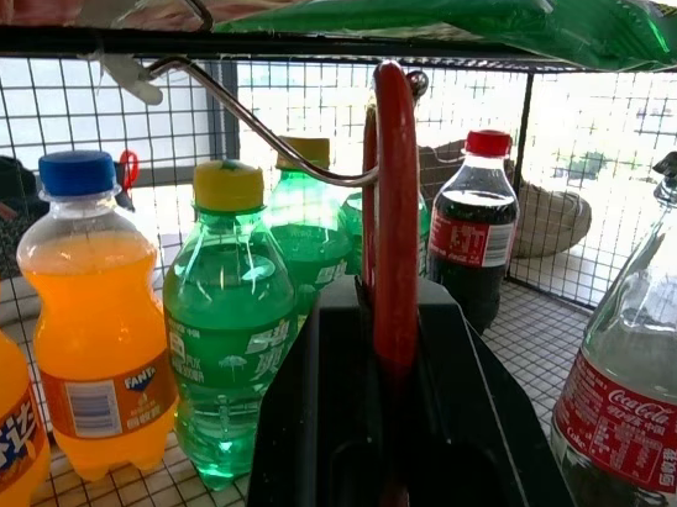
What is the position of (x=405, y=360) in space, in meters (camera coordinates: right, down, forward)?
(0.009, 0.014, 0.064)

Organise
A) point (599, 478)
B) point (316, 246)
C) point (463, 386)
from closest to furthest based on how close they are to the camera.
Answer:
point (463, 386), point (599, 478), point (316, 246)

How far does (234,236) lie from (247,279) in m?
0.020

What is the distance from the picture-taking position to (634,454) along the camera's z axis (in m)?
0.176

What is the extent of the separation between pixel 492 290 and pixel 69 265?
283mm

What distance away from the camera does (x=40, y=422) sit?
0.217 m

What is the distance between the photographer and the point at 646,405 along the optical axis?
0.171 metres

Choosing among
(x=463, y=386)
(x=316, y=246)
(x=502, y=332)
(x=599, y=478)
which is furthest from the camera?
(x=502, y=332)

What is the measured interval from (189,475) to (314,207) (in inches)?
6.20

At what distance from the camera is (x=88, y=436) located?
0.725 ft

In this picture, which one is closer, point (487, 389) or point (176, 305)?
point (487, 389)

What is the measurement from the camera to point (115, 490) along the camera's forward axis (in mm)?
241

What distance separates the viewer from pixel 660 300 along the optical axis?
6.81 inches

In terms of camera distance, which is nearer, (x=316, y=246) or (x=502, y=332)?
(x=316, y=246)

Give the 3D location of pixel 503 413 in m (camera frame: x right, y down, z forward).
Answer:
(0.021, 0.020, 0.061)

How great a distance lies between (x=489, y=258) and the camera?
1.163 ft

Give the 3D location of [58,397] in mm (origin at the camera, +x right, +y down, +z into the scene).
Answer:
(-126, 65, 215)

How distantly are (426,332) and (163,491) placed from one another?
228 millimetres

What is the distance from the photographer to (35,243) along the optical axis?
205 mm

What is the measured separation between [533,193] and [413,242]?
1.766ft

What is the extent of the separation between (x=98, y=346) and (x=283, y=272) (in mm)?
87

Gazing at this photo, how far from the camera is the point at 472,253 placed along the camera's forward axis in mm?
357
